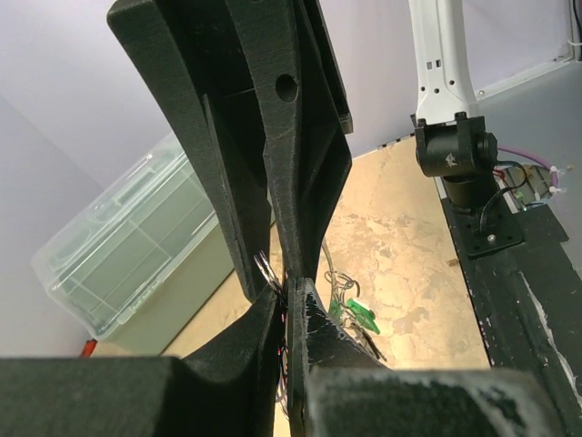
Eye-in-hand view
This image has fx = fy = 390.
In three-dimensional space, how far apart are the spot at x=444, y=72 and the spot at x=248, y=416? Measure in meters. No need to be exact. Around 0.45 m
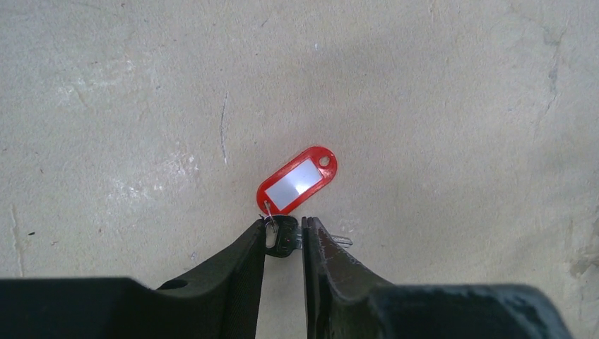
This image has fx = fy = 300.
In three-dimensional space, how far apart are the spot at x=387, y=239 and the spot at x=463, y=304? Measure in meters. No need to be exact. Around 0.15 m
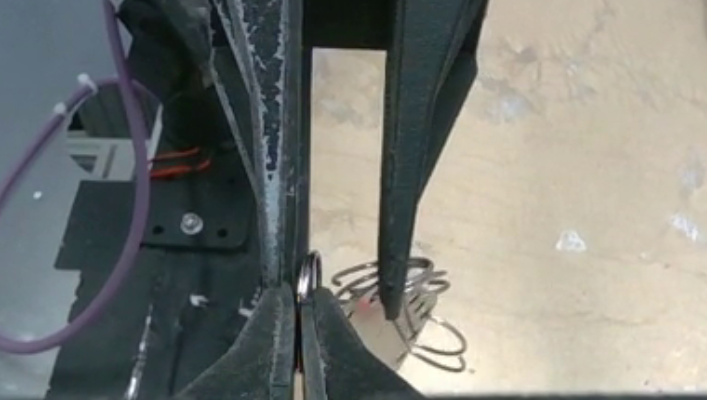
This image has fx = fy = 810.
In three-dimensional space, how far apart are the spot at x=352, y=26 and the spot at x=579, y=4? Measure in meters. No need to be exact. Around 0.49 m
